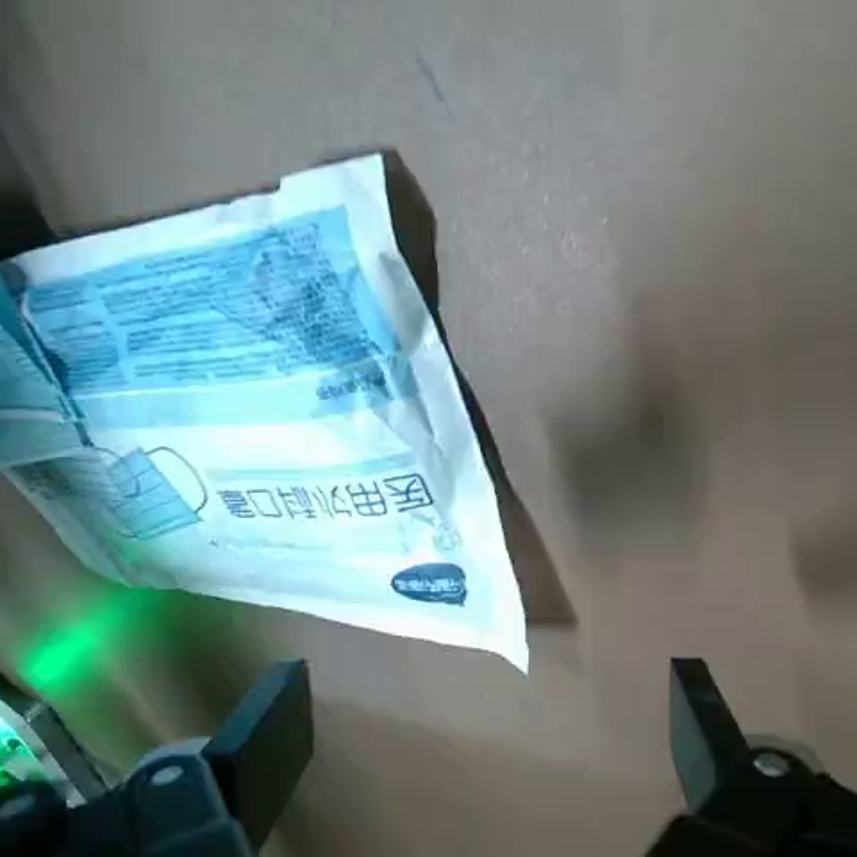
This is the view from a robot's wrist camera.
the wrapped new mask located at (279, 395) L/R: left
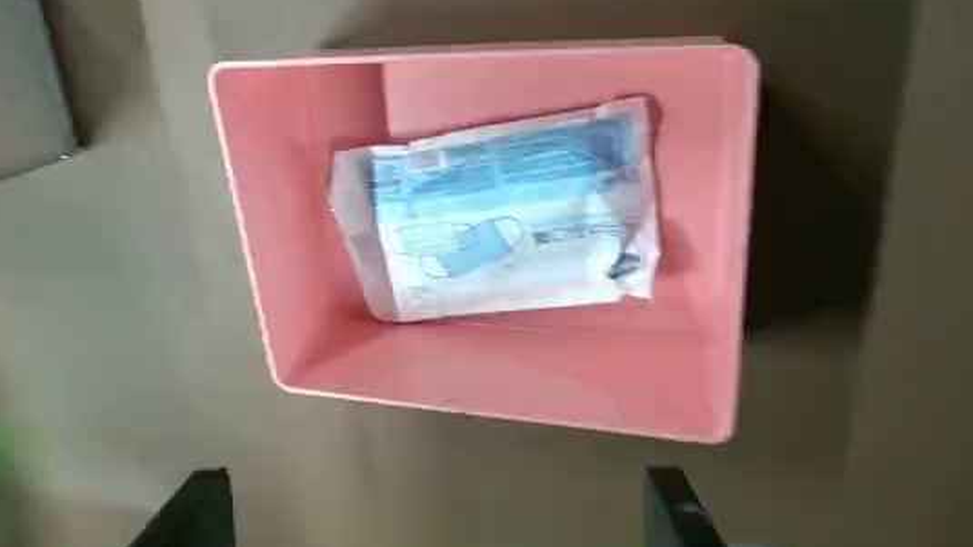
the pink box located at (708, 251) L/R: right
